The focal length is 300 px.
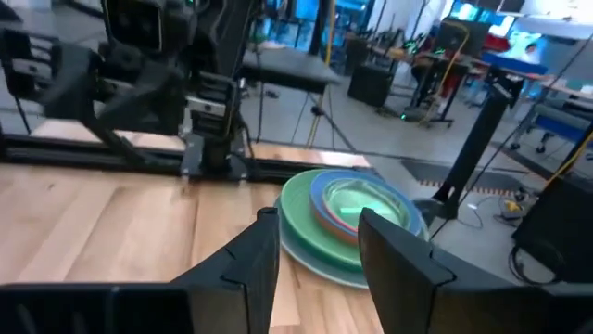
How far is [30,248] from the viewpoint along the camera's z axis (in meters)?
0.371

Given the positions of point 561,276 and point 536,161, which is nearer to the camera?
point 561,276

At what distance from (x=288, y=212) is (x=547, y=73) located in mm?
5506

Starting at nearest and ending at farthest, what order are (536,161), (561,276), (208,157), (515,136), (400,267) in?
(400,267) → (208,157) → (561,276) → (536,161) → (515,136)

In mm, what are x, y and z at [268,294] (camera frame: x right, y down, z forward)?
(-7, 34, 81)

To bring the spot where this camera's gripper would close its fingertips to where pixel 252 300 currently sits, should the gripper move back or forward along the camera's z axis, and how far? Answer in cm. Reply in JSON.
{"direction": "back", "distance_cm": 4.5}

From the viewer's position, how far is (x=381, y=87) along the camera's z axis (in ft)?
15.952

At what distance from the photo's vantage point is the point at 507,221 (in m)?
2.647

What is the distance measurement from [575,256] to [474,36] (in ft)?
11.077

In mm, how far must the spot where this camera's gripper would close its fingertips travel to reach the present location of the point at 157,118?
205

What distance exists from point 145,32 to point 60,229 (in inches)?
12.41

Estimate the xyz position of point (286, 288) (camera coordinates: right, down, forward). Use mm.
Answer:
(-11, 162, 406)

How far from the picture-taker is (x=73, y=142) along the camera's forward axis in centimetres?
56.9

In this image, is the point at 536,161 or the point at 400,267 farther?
the point at 536,161

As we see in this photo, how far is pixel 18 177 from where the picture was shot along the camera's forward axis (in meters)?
0.474

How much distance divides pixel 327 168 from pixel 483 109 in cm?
192.8

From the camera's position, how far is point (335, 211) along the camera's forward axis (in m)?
0.510

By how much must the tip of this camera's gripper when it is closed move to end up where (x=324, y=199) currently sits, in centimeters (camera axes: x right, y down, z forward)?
(4.1, 3.4, 40.9)

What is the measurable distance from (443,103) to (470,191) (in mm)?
2597

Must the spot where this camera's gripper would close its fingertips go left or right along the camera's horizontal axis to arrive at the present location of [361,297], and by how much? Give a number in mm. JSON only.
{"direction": "right", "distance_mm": 83}

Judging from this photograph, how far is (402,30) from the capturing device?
4704mm

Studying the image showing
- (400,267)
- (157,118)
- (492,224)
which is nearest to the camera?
(400,267)

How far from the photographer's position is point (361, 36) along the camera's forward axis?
4816 millimetres

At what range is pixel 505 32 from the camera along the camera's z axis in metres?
4.478

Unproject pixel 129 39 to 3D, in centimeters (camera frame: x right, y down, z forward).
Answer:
(-14.3, -11.2, 25.8)

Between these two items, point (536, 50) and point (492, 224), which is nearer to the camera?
point (492, 224)

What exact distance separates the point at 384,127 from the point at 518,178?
1756 millimetres
